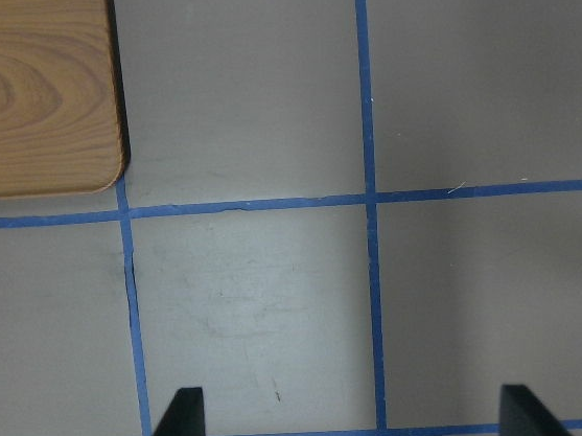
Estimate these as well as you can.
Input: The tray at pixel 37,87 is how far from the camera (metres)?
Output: 0.473 metres
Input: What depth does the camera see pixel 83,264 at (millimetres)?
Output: 492 millimetres
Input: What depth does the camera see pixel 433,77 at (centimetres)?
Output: 44.7 centimetres
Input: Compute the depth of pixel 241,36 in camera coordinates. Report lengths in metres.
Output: 0.456 metres
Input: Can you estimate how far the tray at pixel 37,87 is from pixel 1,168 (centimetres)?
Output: 8.8 centimetres
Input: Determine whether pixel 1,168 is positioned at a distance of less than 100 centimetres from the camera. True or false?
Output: true
